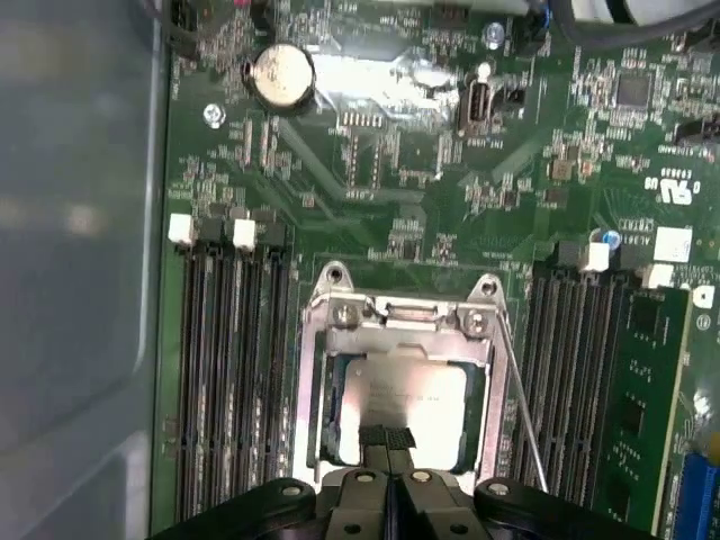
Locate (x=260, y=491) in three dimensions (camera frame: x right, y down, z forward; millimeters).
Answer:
(-23, 50, 103)

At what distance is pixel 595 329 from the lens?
0.534 ft

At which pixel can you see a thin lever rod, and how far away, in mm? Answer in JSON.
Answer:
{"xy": [528, 422], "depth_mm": 167}

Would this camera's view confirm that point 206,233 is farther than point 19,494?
Yes

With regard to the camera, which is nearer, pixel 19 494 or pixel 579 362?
pixel 19 494

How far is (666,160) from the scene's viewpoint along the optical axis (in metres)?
0.16

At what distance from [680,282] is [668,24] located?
0.297 feet

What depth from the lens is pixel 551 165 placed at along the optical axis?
0.16 m

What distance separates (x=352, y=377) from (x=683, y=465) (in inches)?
5.31

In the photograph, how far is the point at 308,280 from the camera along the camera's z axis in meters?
0.16

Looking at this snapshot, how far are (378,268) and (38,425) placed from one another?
10.9 centimetres

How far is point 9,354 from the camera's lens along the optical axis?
0.313 feet

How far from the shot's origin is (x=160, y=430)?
16.6 cm

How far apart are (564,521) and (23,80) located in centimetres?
14.8

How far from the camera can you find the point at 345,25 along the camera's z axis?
155 millimetres

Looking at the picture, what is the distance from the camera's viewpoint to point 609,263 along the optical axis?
0.494 ft

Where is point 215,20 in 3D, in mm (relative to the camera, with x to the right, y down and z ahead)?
(-50, -89, 154)

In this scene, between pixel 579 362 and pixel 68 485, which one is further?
pixel 579 362
